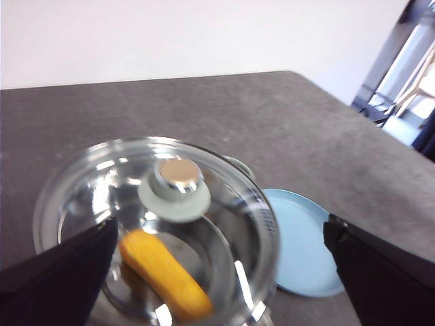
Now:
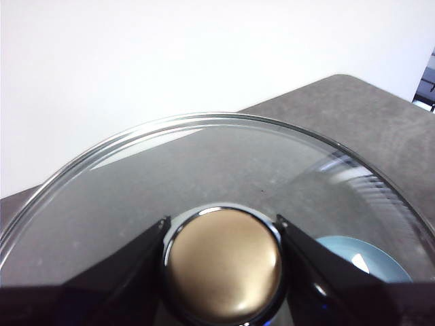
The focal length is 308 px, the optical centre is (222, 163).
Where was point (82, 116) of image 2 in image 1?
[33, 26]
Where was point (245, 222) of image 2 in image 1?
moved
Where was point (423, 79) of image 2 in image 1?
[353, 102]
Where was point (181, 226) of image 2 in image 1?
moved
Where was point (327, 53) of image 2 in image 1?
[286, 46]
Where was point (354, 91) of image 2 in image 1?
[302, 86]
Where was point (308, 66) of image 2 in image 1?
[267, 53]
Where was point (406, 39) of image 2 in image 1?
[349, 57]
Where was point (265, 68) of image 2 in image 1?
[230, 41]
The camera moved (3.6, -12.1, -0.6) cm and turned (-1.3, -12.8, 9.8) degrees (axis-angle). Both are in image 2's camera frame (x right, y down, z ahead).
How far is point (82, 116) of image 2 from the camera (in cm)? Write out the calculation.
Same point in image 1: (33, 26)
Lens distortion: small
With the camera's turn undone = (33, 26) rotated by (1.3, 12.8, -9.8) degrees = (98, 58)
Disparity in y = 58 - 116 = -58 px
Pixels from centre = 58 - 163 = -105 px
Depth = (focal length * move down - pixels from centre * move ahead) / disparity = (308 * (-12.1) - (-105) * (-0.6)) / (-58) = (-3726.8 - 63) / (-58) = -3789.8 / (-58) = 65.3 cm
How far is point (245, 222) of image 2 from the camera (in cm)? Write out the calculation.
Same point in image 1: it moved, so can't triangulate
Estimated depth ≈ 10.8 cm
